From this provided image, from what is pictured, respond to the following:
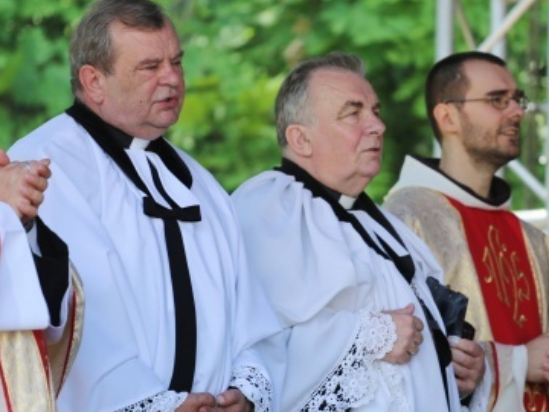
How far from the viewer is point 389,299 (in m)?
8.61

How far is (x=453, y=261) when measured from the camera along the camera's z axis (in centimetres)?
1009

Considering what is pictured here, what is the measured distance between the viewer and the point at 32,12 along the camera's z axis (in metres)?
20.1

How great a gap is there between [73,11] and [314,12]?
158 centimetres

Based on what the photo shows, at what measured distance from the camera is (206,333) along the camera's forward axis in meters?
7.78

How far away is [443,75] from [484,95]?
239mm

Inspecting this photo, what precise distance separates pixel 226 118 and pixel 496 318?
417 inches

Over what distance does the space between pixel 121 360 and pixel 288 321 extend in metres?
1.11

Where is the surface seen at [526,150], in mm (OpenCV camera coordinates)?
(1245, -275, 15572)

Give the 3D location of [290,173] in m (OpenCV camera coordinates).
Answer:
(0.04, -0.09, 8.88)

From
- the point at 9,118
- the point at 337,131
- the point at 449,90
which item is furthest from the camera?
the point at 9,118

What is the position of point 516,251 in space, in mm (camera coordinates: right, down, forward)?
(792, 147, 10352)

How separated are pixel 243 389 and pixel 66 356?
64 cm

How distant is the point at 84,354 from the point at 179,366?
29 cm

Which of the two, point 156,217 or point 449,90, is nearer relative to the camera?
point 156,217

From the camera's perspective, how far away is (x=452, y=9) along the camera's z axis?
516 inches

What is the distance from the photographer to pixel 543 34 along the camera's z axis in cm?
1716

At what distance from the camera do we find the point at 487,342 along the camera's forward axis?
31.7ft

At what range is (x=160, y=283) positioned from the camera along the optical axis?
7.70 m

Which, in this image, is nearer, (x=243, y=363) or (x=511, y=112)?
(x=243, y=363)

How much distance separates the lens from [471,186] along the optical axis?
1037 centimetres

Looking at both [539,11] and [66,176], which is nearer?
[66,176]

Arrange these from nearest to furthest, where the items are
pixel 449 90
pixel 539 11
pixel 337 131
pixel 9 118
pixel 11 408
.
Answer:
pixel 11 408 < pixel 337 131 < pixel 449 90 < pixel 539 11 < pixel 9 118
